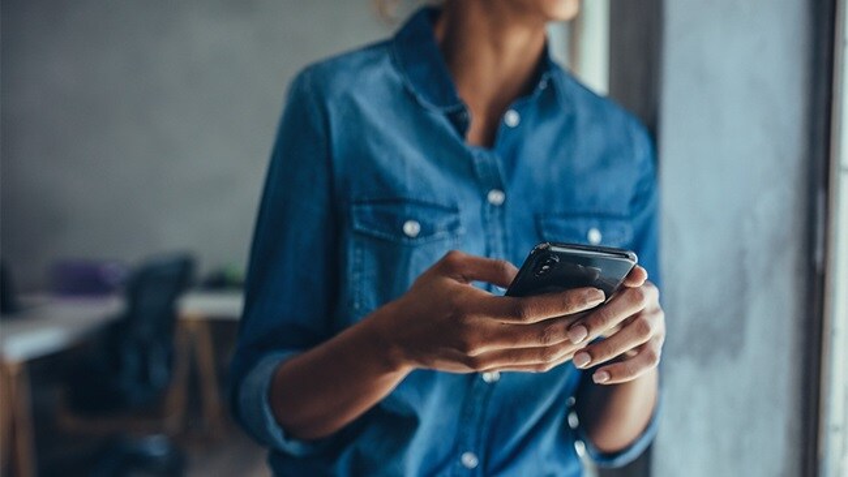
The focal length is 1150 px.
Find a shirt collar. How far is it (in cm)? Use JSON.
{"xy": [435, 68], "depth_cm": 110.5}
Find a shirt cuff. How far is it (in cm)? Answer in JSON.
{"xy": [264, 412], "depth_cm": 102.5}
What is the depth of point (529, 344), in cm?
86.7
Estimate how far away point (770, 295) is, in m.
1.149
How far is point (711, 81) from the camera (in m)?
1.148
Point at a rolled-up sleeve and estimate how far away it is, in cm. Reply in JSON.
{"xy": [287, 265], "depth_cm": 104.4}
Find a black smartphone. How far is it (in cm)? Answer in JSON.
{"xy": [572, 269], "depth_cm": 84.1}
